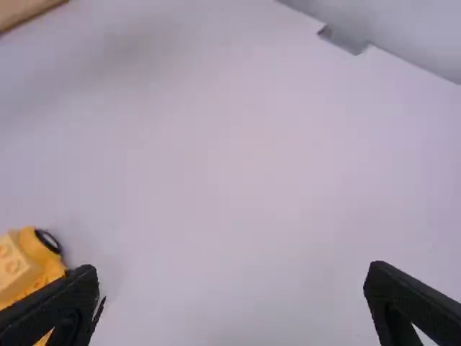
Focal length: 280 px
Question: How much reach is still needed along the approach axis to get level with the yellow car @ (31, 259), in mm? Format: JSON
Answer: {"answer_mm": 90}

